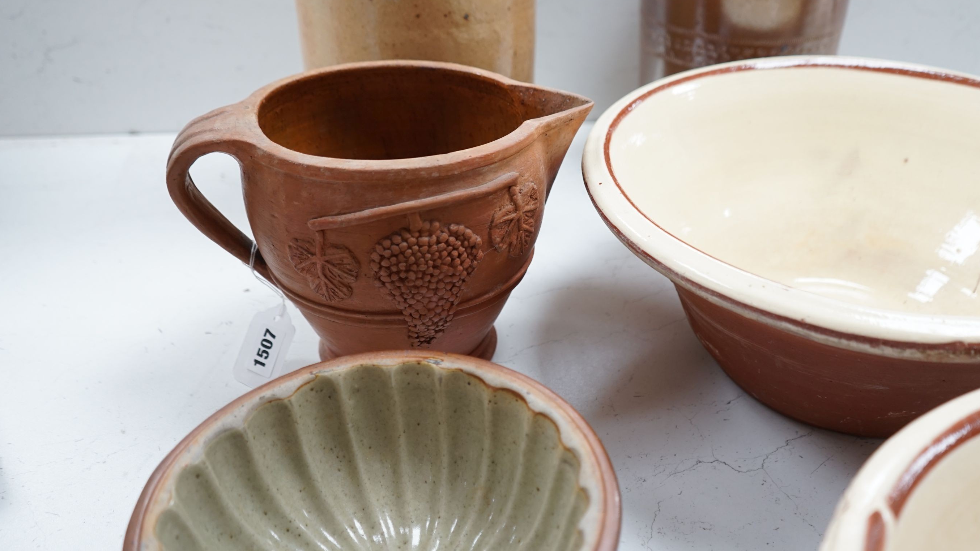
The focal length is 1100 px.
Could you tell me the width of the terracotta jug? In inches, please. Round it.
8
Could you tell me the width of the white auction label? In inches, please. Round it.
1
Can u tell how long the white auction label is
In inches, please. Round it.
2
